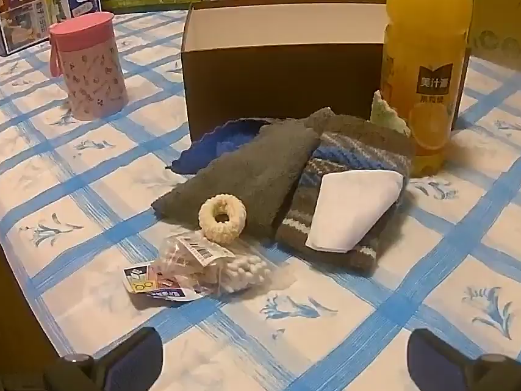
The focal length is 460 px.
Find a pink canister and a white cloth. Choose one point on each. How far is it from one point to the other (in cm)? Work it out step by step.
Pink canister: pixel (82, 43), depth ≈ 52.5 cm
White cloth: pixel (353, 199), depth ≈ 37.6 cm
Offset in the image plane ≈ 39.2 cm
Depth offset = 52.5 - 37.6 = 14.9 cm
Distance = √(offset in the image plane² + depth offset²) = √(39.2² + 14.9²) = 41.9 cm
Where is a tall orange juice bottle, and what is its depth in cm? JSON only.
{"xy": [427, 4], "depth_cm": 38.1}
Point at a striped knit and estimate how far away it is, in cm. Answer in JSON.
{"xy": [353, 144], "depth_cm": 41.6}
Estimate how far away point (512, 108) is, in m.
0.63
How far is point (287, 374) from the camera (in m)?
0.31
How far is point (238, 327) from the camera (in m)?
0.34
